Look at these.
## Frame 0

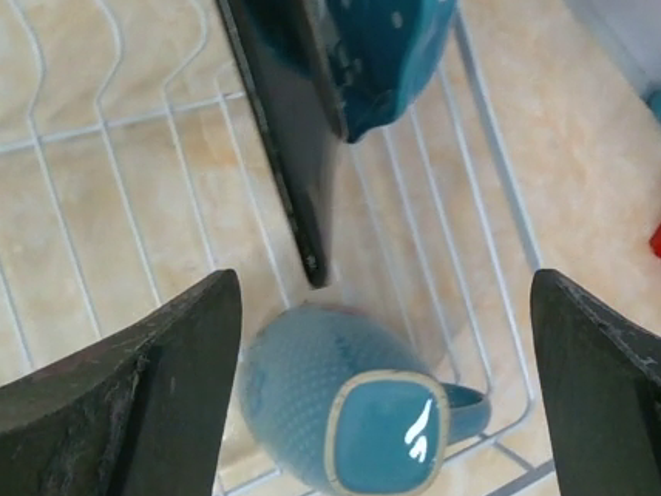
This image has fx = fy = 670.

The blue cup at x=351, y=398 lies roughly 4 inches from the fingertips.
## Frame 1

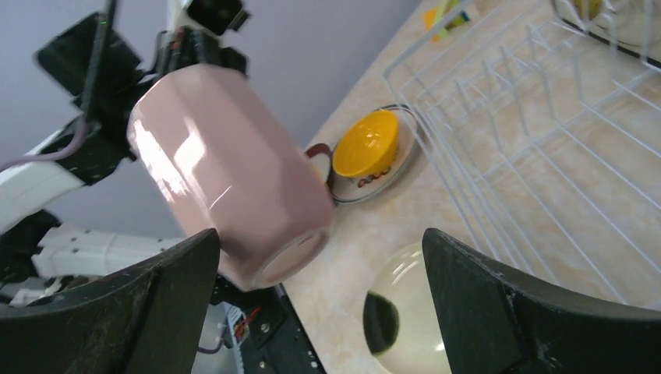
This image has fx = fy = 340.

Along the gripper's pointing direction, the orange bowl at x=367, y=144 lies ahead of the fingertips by 13 inches.
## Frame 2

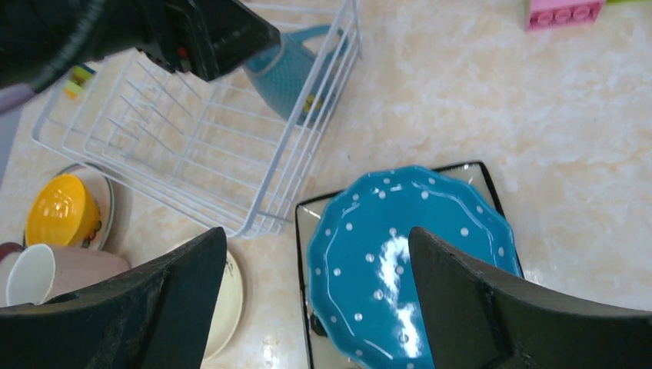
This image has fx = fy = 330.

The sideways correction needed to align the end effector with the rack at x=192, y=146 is 8 inches left.
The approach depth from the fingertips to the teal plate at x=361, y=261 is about 3 inches.
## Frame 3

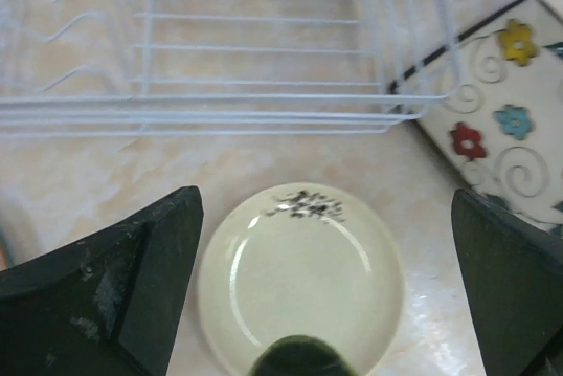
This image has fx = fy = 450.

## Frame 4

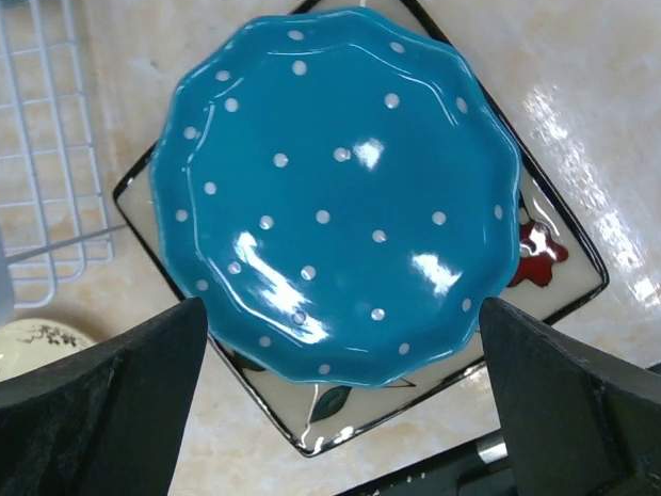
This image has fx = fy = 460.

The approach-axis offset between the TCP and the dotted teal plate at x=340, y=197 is 4 inches.
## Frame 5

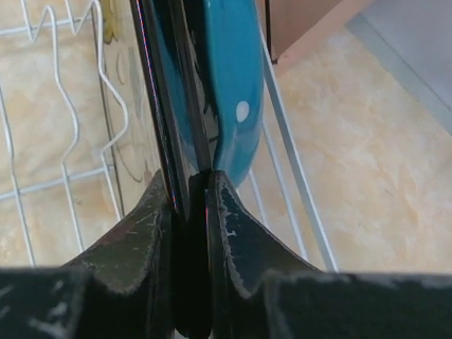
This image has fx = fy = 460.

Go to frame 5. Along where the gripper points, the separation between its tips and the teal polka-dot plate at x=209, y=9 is 2 inches.
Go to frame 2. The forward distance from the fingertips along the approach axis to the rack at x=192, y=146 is 12 inches.
